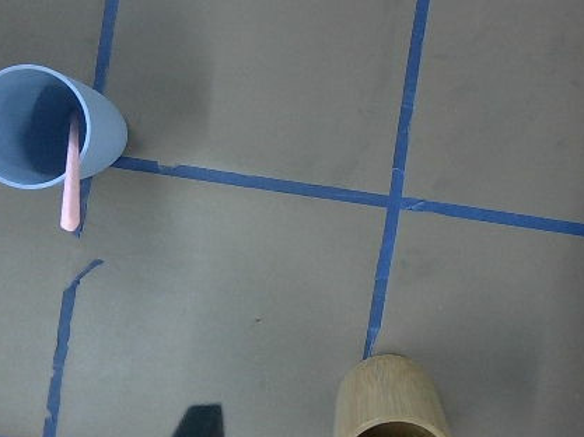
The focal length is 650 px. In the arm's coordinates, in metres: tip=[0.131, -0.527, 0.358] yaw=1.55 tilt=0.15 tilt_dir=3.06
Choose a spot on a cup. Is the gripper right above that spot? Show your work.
Cup: at (42, 130)
Spot straight below the gripper: (383, 268)
Offset right in the picture ~ -0.253 m
Offset up in the picture ~ 0.112 m
Picture right, in the arm's axes = (cos(yaw), sin(yaw)) = (cos(1.55), sin(1.55)) = (0.021, 1.000)
Picture up, in the arm's axes = (-sin(yaw), cos(yaw)) = (-1.000, 0.021)
Move = offset right * picture right + offset up * picture up = -0.253 * (0.021, 1.000) + 0.112 * (-1.000, 0.021) = (-0.117, -0.251) m
New position = tip + move = (0.131, -0.527) + (-0.117, -0.251) = (0.014, -0.778) m
Length of the move = sqrt((-0.117)**2 + (-0.251)**2) = 0.277 m
Lined up (within 0.02 m)? 0.277 >= 0.02, so no
